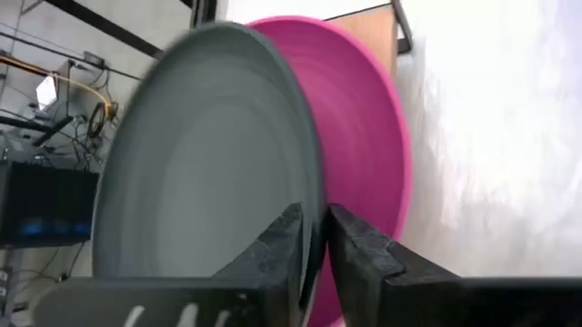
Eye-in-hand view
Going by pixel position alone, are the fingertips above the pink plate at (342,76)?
No.
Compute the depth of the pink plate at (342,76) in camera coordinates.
About 14.9cm.
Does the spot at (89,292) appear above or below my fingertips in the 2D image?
Below.
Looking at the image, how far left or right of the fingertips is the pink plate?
Right 1.4cm.
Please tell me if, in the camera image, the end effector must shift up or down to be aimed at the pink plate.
Up.
